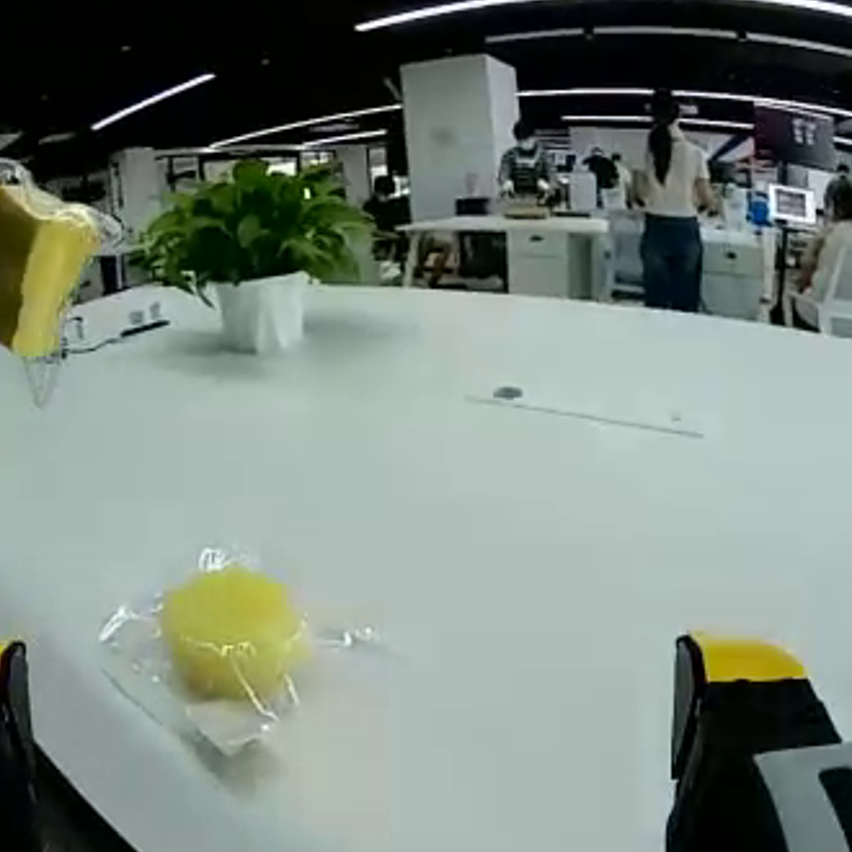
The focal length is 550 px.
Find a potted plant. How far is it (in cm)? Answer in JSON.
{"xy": [249, 238], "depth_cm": 74.7}
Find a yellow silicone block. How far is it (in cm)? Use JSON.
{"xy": [236, 639], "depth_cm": 26.8}
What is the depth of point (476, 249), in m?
3.892
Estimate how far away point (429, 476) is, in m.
0.492
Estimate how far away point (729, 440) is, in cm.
47.9
